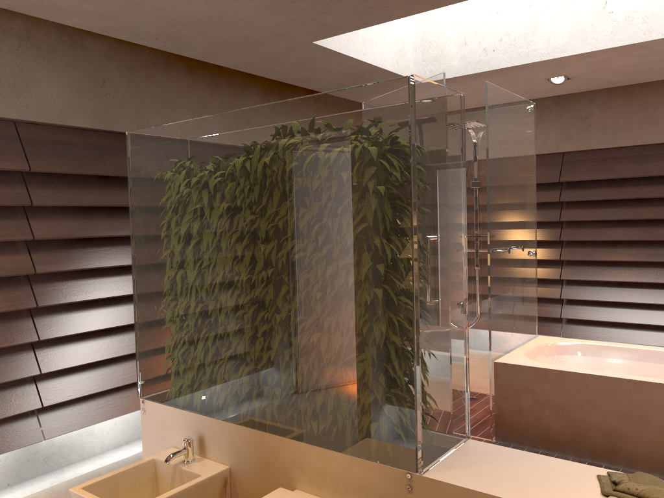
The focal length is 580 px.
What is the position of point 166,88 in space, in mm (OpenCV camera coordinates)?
(-1142, -1110, 3978)

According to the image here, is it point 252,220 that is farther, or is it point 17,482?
point 17,482

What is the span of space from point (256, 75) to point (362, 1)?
1.91 m

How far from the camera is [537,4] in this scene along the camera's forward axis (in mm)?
4140

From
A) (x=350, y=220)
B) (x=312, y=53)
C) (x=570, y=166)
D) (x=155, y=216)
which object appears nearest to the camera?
(x=350, y=220)

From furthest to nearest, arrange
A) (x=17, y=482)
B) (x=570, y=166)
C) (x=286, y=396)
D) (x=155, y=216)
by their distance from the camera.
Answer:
(x=570, y=166) → (x=17, y=482) → (x=155, y=216) → (x=286, y=396)

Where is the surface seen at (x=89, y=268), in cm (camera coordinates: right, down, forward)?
(-146, 11, 345)

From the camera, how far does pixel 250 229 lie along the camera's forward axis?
212 cm

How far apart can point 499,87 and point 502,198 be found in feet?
2.27

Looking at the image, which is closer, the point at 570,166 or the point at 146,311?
the point at 146,311

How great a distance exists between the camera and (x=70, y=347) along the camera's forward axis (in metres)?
3.42

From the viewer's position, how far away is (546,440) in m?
3.36

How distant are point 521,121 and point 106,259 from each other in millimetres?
2872

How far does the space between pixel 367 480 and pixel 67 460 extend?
2471mm

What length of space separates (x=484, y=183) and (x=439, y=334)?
2.84 metres

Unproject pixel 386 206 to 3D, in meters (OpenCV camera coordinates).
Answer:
(0.17, -0.13, 1.76)

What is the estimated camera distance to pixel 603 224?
5.41 metres

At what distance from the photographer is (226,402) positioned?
7.39 ft

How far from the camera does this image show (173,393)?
2454mm

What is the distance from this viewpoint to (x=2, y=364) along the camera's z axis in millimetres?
3105

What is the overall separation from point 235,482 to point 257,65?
9.37ft

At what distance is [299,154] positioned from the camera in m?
1.96

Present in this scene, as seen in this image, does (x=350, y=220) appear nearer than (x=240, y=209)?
Yes
